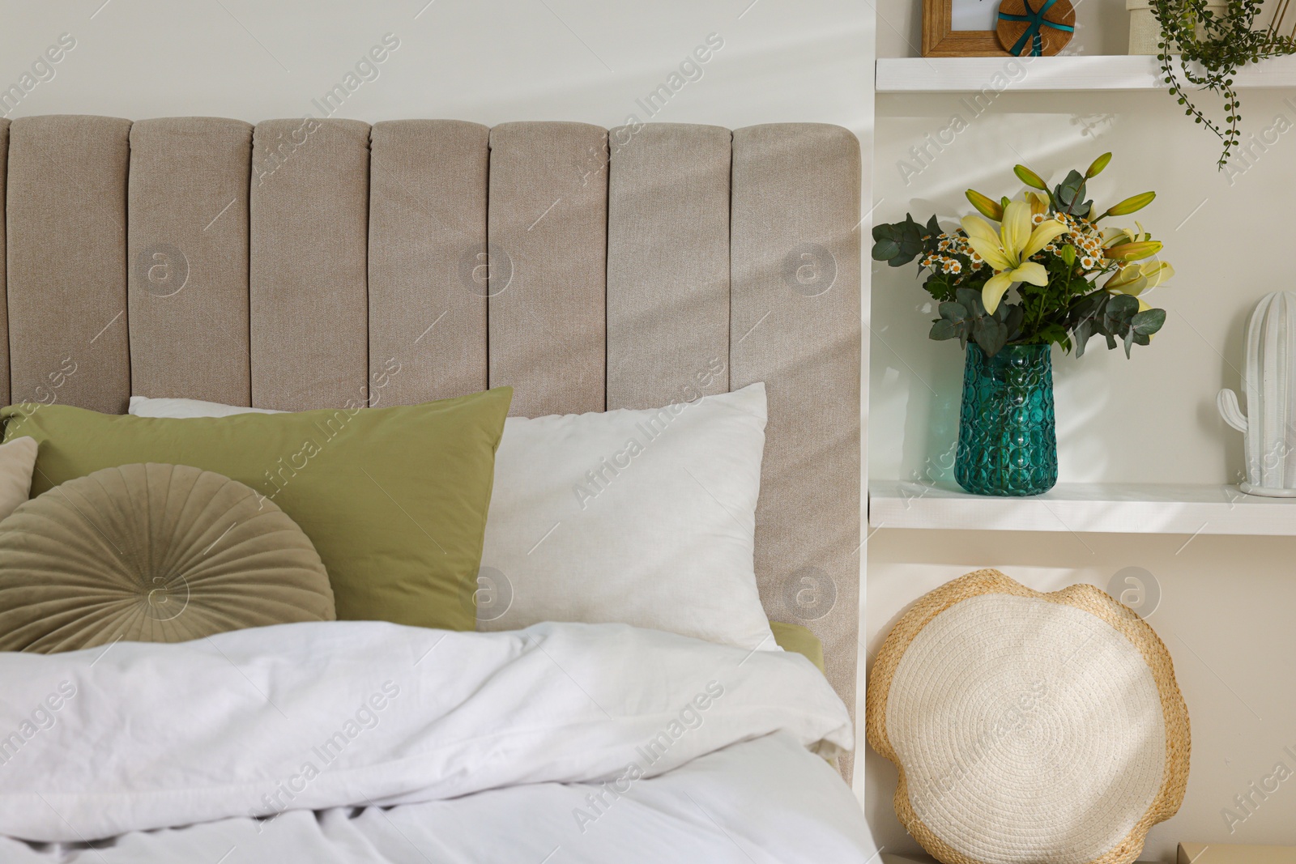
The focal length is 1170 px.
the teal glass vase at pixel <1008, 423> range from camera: 145 cm
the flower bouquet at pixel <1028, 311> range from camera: 141 cm
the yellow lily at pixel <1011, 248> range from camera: 138 cm
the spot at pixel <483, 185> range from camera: 140 cm
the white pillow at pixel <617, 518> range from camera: 122 cm
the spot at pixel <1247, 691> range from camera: 157 cm
